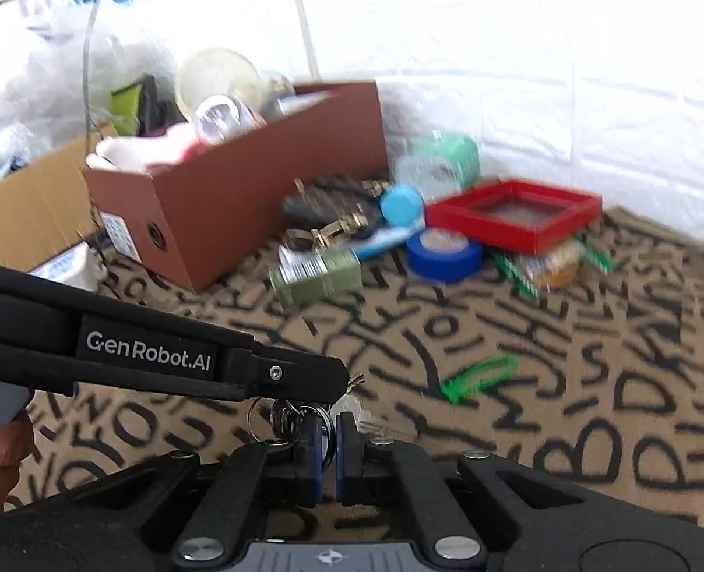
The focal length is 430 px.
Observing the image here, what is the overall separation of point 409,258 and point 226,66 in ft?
0.881

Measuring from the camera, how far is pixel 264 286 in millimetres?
329

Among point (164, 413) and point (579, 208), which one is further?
point (579, 208)

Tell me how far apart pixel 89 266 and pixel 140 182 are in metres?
0.135

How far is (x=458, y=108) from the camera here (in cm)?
43.8

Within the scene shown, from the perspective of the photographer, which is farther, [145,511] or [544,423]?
[544,423]

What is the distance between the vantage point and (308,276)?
0.297m

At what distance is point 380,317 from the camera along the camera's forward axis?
0.284 meters

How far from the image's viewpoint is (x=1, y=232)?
0.487 metres

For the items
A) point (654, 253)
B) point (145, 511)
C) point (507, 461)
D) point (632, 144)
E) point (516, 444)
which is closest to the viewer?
point (145, 511)

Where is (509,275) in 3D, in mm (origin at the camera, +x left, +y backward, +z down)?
(-111, -293, -8)

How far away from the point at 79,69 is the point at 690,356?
2.893ft

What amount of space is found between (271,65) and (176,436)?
0.530 meters

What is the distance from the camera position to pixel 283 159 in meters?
0.377

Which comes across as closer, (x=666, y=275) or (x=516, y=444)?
(x=516, y=444)

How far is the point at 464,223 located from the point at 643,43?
0.810 ft

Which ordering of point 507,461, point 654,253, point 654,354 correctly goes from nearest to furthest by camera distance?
point 507,461 < point 654,354 < point 654,253

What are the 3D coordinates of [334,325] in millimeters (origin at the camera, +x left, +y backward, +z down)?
(11, -282, 25)

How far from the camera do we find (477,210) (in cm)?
36.3

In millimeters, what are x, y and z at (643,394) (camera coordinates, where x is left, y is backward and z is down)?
(-157, -190, 54)

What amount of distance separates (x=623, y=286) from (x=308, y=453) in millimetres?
272

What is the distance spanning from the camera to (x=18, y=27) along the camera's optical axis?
0.471 meters

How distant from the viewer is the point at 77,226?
22.32 inches
